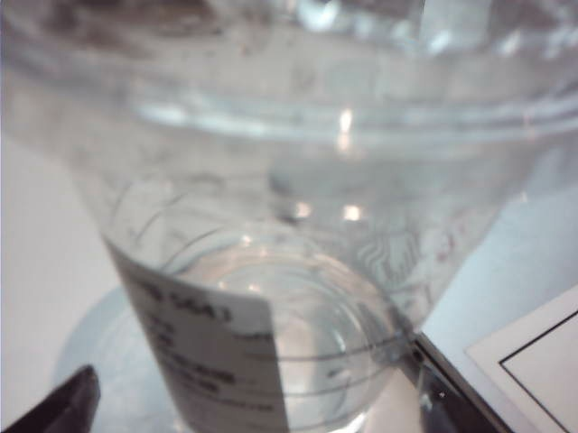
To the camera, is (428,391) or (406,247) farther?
(406,247)

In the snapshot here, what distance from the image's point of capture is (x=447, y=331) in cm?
15.3

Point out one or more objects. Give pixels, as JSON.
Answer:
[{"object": "cup", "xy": [271, 225]}]

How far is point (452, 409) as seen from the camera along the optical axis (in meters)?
0.08

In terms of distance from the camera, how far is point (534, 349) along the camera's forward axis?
0.15 meters

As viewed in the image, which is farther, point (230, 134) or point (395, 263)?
point (230, 134)

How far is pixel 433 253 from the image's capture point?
0.18 meters

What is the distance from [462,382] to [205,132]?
0.20 metres

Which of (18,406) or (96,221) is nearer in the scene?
(18,406)

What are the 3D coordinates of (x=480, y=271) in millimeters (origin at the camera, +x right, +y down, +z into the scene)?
(79, 23, 176)

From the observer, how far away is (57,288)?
0.578 feet

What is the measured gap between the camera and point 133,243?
201mm

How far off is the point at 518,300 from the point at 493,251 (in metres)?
0.03

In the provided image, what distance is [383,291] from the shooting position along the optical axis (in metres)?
0.17

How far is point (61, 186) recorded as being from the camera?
0.758 ft

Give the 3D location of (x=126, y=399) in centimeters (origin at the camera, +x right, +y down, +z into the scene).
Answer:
(-5.8, 6.3, 14.2)

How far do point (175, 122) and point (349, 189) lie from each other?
0.391 ft
